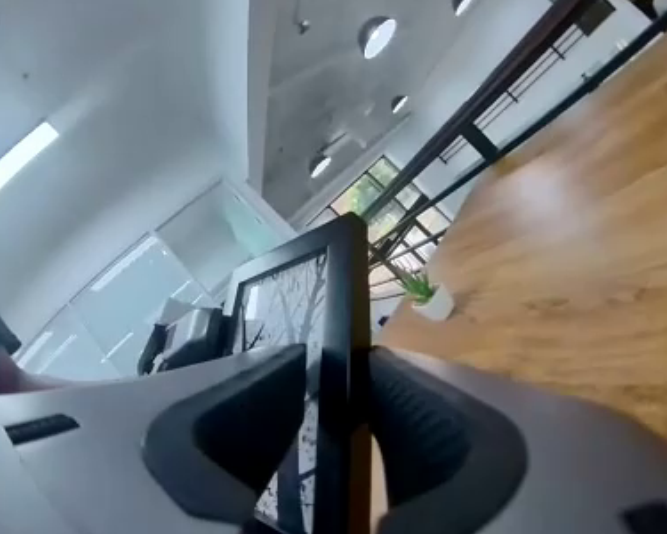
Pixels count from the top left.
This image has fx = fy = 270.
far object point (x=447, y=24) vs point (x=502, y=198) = Point (x=447, y=24).
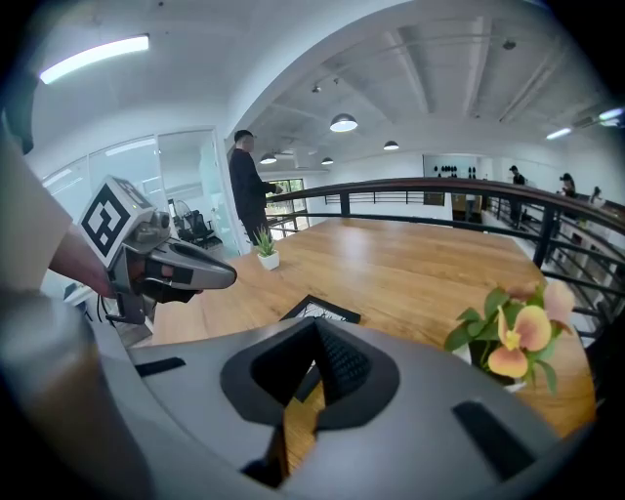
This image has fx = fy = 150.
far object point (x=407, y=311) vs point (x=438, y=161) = Point (x=438, y=161).
